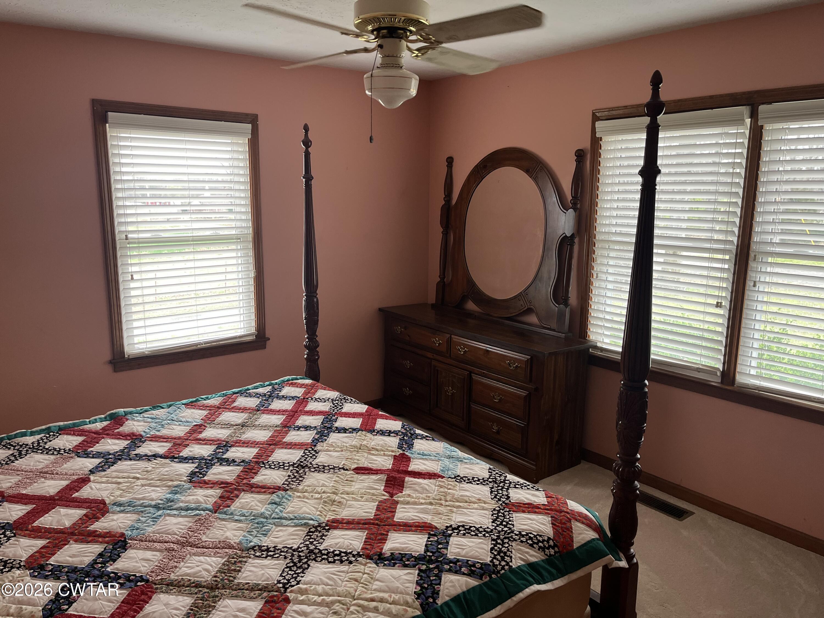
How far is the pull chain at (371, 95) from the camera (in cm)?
200.8
